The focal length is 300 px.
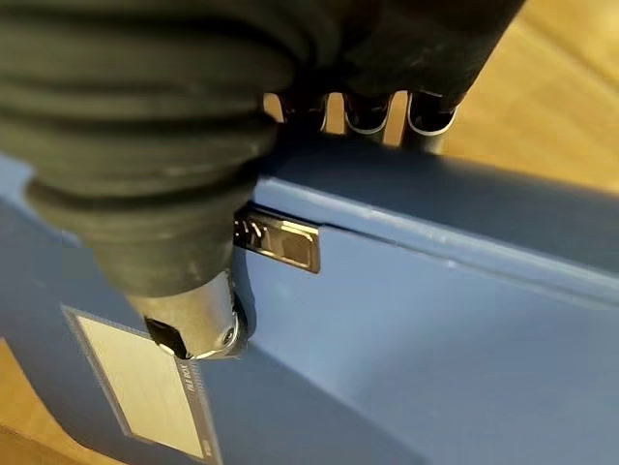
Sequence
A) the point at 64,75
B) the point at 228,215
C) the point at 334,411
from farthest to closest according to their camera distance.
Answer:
the point at 334,411 > the point at 228,215 > the point at 64,75

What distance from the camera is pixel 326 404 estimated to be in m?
0.111

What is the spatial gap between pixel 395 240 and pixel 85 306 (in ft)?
0.397

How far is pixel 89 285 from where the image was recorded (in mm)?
113

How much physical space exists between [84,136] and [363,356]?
0.086 m

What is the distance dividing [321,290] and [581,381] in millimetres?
64

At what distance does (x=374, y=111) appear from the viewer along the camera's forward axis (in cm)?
11.0

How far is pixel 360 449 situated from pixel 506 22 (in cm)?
13.9

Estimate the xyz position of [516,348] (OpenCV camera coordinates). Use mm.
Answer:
(52, 24, 71)

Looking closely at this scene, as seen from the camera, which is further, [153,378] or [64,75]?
[153,378]

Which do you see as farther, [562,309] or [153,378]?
[153,378]

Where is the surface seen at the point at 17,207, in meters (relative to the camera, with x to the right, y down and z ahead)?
(-0.092, -0.013, 0.101)

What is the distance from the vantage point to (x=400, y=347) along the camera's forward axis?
0.086 metres

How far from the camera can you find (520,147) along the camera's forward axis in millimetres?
271

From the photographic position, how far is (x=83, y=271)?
107 millimetres

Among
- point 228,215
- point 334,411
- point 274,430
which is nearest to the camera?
point 228,215

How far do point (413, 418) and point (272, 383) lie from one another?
0.165ft

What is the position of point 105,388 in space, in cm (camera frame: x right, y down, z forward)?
(-9.8, 7.4, 15.9)

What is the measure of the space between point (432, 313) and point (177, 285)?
62 millimetres

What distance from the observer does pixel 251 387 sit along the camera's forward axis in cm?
12.2

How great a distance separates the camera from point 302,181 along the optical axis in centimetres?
7.2

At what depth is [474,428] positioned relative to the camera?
0.092 meters

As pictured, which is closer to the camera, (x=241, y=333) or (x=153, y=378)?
(x=241, y=333)
